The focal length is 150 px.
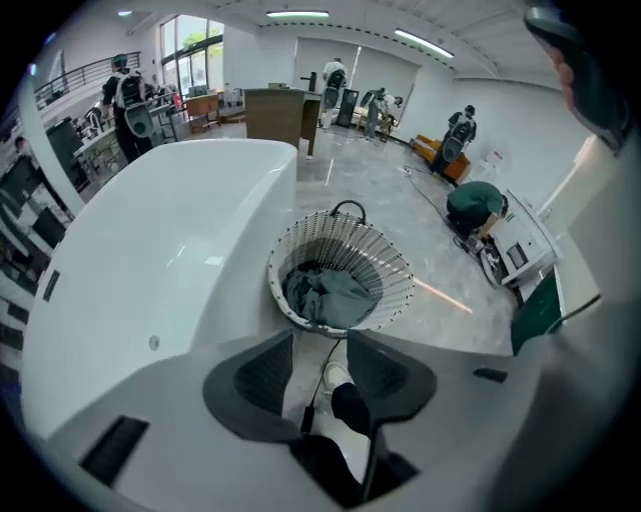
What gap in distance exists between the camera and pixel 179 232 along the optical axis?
618mm

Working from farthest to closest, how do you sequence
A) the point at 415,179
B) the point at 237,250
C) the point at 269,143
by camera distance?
the point at 415,179
the point at 269,143
the point at 237,250

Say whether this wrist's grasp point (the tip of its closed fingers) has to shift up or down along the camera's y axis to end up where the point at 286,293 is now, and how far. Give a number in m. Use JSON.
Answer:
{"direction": "down", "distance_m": 0.102}

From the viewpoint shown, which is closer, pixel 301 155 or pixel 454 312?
pixel 454 312

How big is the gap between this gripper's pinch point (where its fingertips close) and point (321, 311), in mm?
397

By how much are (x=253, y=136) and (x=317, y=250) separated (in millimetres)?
1170

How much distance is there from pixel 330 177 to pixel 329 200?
0.435 metres

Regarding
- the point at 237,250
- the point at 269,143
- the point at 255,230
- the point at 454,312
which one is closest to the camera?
the point at 237,250

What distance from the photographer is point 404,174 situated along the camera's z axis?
6.728 ft

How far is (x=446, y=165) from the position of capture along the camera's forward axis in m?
2.134

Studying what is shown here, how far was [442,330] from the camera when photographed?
2.455 ft

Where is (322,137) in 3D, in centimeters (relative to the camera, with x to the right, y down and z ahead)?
(6.9, -224.5, 243.9)

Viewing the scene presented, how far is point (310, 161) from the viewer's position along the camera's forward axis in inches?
66.38

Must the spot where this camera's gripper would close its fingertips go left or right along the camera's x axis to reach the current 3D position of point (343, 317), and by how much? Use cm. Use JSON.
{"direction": "right", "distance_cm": 7.0}

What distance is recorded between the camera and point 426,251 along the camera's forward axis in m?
1.121

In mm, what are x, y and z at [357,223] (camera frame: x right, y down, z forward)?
(141, -118, 537)

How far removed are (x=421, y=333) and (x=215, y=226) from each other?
124.5 centimetres

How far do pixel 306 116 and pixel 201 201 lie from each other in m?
1.625

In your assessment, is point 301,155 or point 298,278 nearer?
point 298,278

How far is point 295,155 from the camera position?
0.428 m

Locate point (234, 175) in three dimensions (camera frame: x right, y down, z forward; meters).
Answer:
(-0.317, -0.307, 0.495)

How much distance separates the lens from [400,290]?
466mm

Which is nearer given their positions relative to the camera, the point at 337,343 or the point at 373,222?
the point at 337,343

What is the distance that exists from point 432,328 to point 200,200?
1.421 m

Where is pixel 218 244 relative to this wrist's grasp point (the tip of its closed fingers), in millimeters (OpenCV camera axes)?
(-162, -71, 101)

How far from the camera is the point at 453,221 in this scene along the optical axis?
1.447 m

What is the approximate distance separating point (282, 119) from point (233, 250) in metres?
1.259
